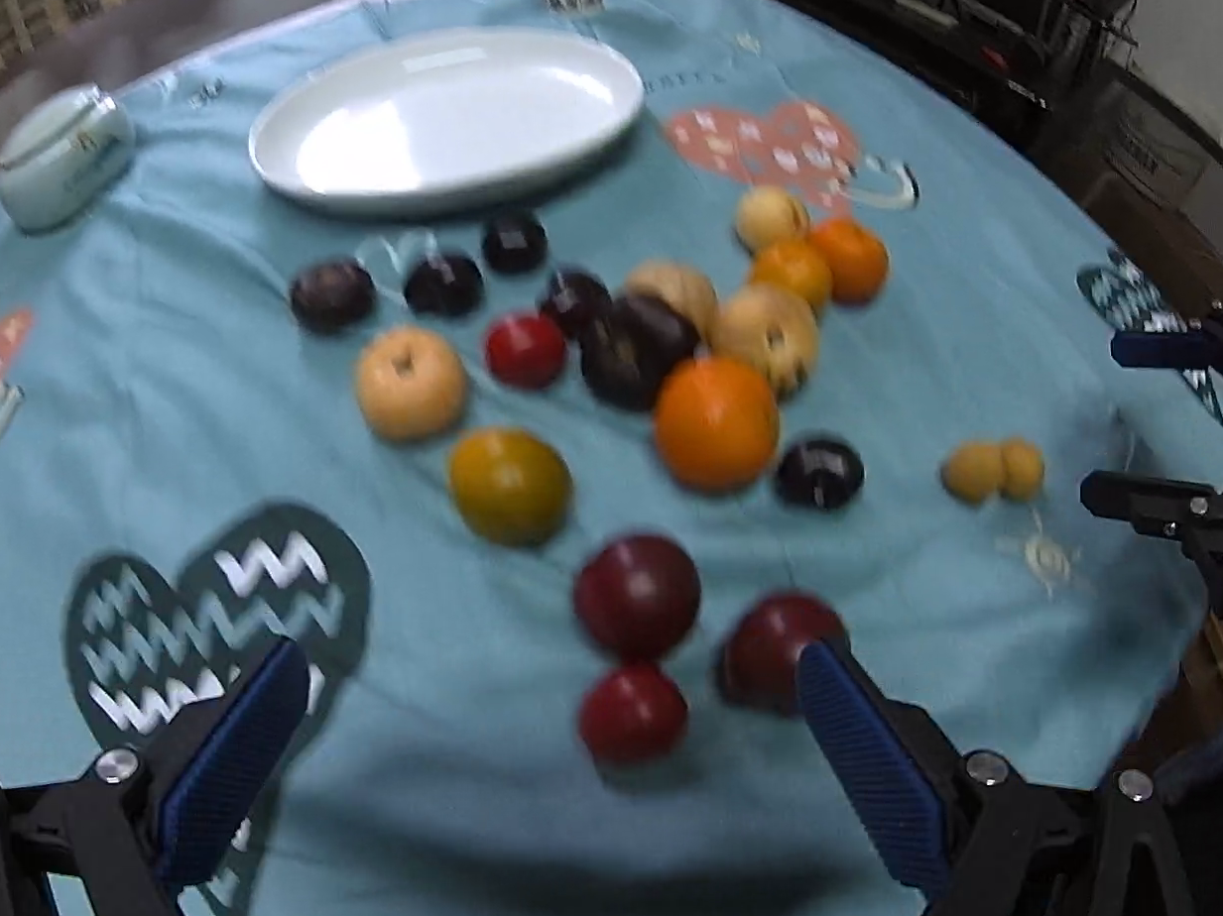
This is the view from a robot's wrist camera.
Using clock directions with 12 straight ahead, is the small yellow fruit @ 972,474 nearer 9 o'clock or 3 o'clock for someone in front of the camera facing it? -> 9 o'clock
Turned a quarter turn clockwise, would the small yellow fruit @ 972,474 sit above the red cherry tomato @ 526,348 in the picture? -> No
